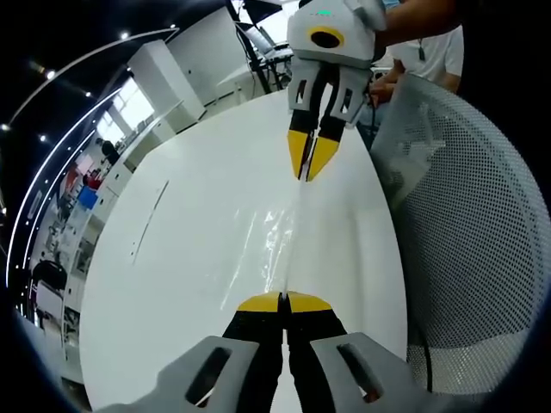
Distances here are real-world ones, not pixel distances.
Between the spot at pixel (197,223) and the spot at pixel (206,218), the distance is 25 mm.
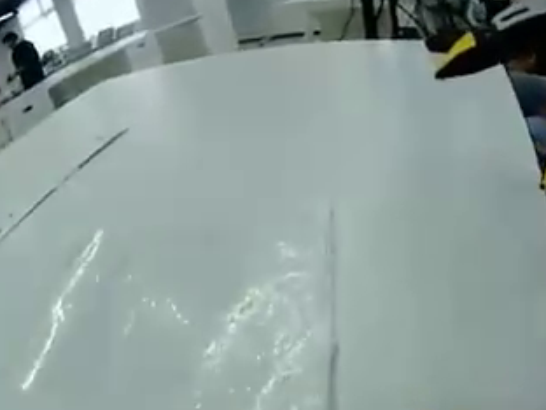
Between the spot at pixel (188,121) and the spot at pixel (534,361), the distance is 529 mm.
